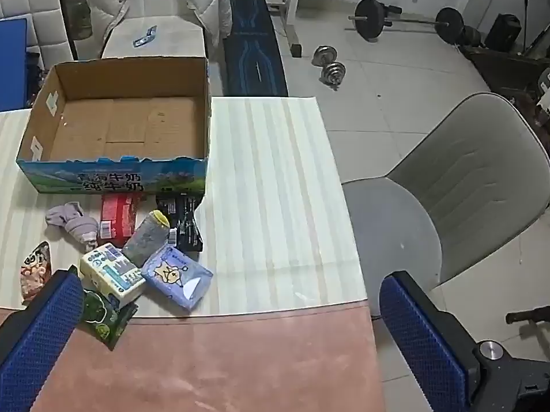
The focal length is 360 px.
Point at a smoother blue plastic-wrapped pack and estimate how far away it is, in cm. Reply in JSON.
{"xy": [181, 278], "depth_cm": 51.4}
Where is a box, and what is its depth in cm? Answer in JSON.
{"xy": [110, 124], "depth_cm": 67.8}
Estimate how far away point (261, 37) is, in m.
1.811
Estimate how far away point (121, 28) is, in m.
1.402
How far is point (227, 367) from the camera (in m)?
0.484
